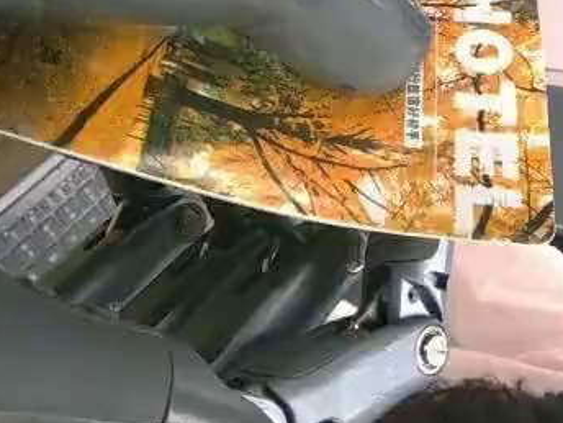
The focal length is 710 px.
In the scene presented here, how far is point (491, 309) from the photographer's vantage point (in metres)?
0.59

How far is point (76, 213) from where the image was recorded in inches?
20.68

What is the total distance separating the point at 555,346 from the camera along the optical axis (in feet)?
1.78

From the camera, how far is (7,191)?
489 millimetres

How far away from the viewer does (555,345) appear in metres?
0.54
